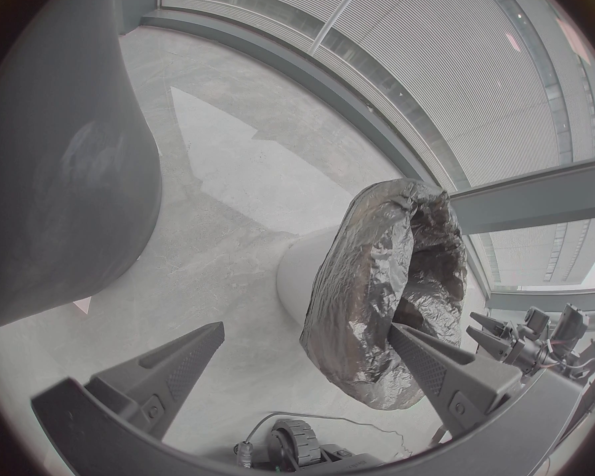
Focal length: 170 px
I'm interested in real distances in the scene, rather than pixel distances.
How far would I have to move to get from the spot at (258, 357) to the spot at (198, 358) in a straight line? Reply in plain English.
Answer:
Straight line: 28.8 cm.
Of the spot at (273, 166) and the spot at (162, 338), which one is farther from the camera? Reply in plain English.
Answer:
The spot at (273, 166) is more distant.
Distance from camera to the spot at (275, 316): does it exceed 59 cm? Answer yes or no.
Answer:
no
